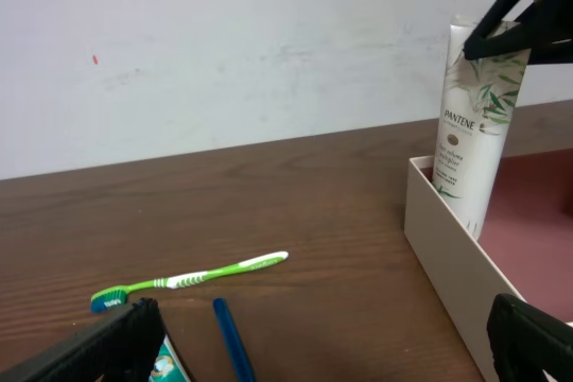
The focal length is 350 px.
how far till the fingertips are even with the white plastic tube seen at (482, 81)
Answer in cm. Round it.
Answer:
17 cm
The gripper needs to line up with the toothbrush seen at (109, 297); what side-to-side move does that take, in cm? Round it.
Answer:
19 cm left
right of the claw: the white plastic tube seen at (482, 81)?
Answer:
yes
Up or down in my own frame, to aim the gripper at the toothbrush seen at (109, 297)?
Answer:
down
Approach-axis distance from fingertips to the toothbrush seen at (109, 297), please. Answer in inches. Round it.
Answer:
7 in
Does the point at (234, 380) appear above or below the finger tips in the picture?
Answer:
below
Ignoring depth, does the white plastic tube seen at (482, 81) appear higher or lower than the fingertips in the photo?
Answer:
higher
